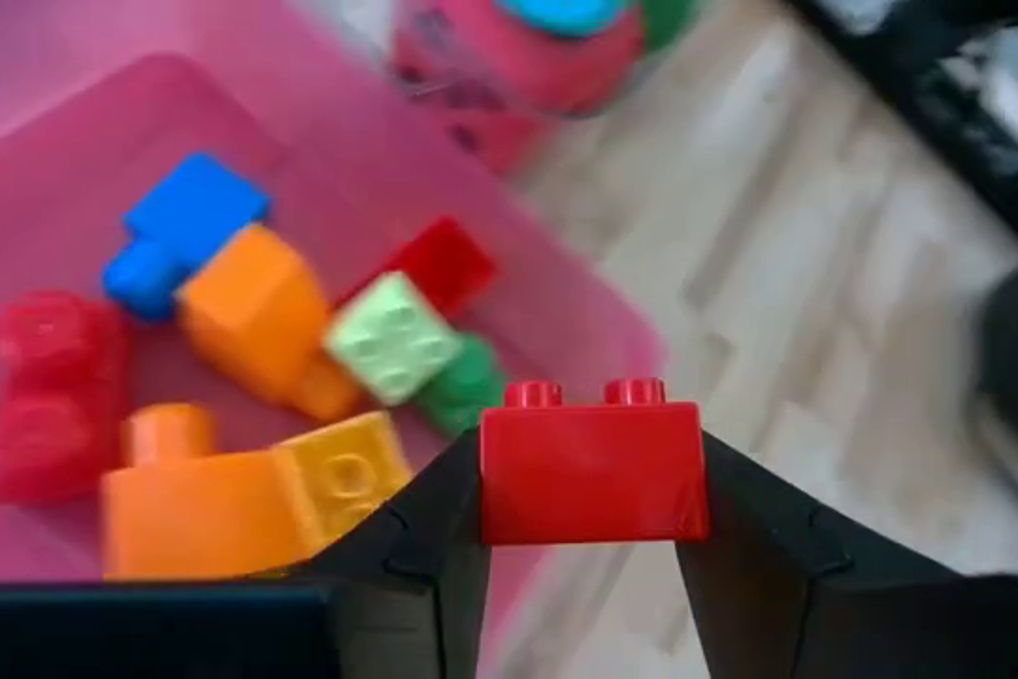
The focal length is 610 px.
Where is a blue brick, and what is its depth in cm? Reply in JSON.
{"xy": [206, 200], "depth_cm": 21.3}
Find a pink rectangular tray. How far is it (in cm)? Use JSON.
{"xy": [80, 91], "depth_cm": 23.9}
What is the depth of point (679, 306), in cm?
32.8
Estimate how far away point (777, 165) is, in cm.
39.4
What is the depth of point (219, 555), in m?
0.182
